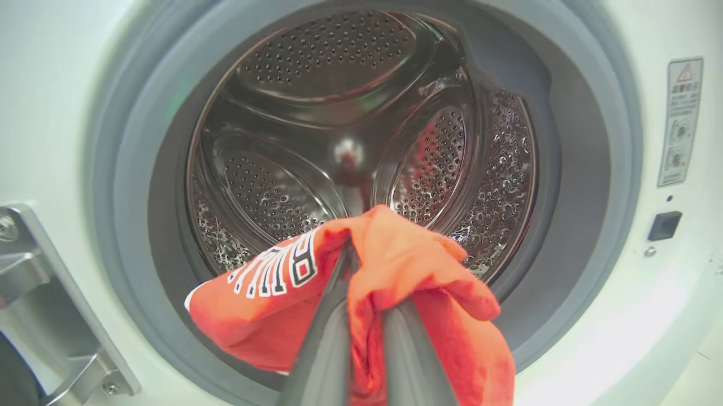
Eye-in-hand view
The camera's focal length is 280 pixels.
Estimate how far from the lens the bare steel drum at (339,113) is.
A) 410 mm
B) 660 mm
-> A
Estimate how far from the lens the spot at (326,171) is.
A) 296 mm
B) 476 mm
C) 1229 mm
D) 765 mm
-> B
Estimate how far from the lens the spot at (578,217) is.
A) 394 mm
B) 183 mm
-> B
